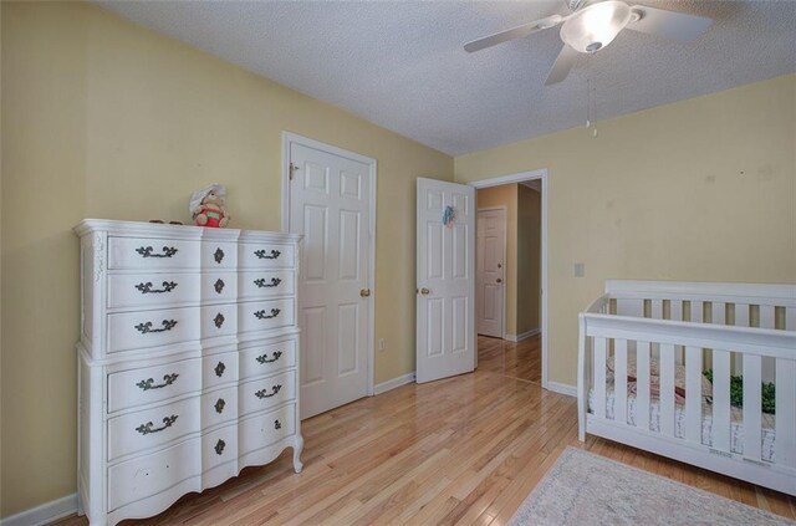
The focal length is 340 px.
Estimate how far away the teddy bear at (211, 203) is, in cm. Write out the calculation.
Endpoints: (215, 183), (215, 227)
True size ≈ 23.4 cm
Size in pixels = 227 − 183 = 44 px
Depth = focal length × true size / size in pixels = 340 × 23.4 / 44 = 180.8 cm
